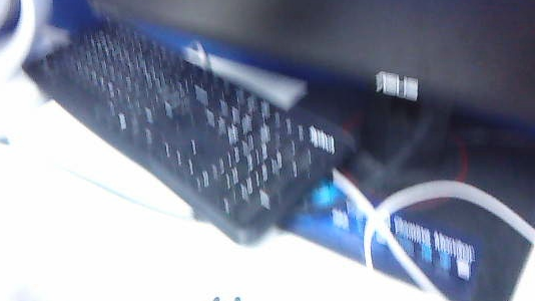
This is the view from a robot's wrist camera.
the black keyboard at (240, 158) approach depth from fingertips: 0.287m
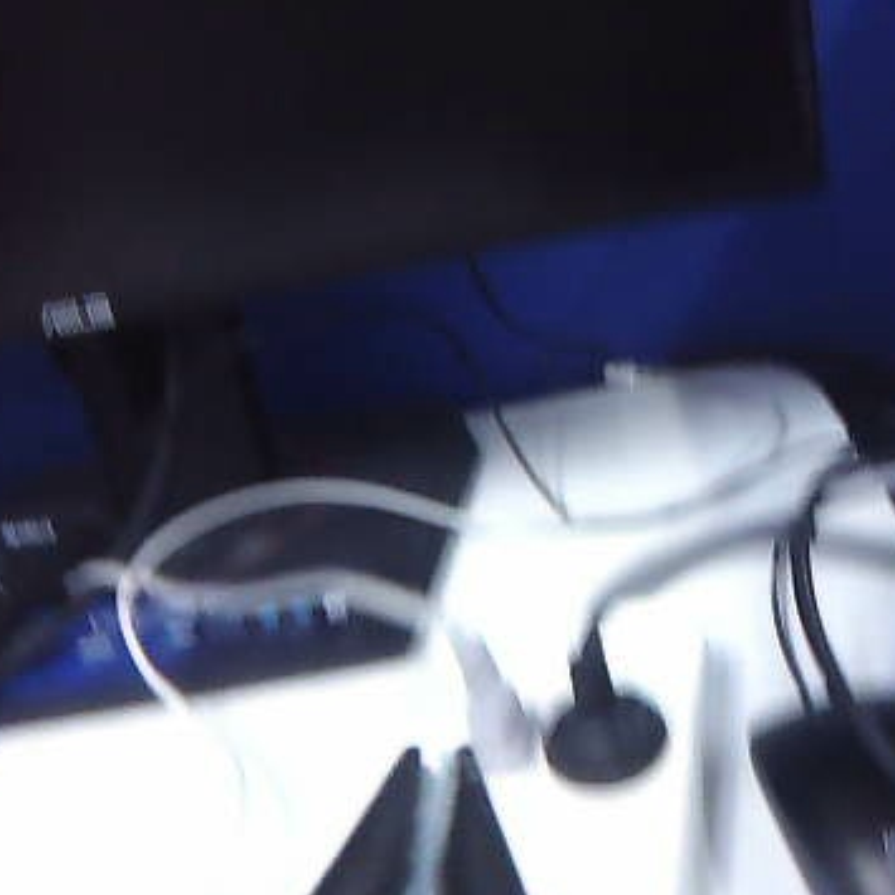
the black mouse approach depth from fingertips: 0.125m
